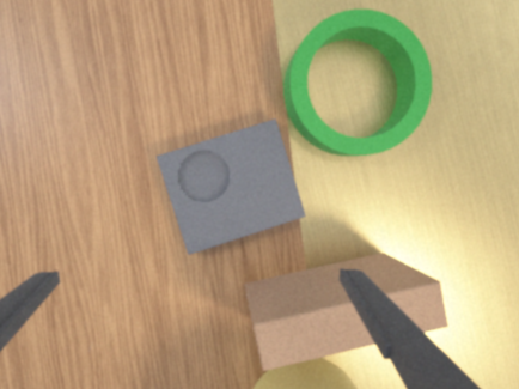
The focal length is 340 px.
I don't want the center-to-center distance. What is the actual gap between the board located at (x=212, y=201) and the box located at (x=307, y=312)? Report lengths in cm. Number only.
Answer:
4
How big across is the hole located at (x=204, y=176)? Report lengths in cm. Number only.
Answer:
4
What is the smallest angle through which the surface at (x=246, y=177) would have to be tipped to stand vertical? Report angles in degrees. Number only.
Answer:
90
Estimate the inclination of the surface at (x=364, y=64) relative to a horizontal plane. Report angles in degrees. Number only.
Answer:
0
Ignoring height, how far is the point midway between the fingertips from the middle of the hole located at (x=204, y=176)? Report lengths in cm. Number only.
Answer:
3
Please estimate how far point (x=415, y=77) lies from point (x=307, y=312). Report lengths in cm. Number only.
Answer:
17
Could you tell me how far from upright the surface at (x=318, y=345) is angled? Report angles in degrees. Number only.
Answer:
90
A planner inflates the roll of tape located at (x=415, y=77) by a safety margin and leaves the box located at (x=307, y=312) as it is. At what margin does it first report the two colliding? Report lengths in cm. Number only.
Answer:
8
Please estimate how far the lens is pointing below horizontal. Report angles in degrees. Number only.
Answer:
81
